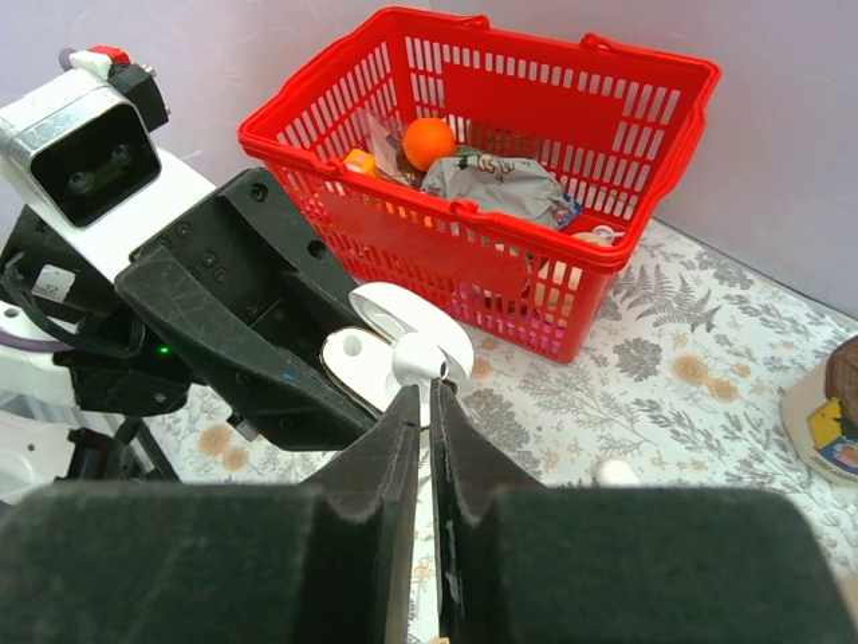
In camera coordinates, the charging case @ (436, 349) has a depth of 17.3 cm.
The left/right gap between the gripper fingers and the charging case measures 0.4 cm to the right.
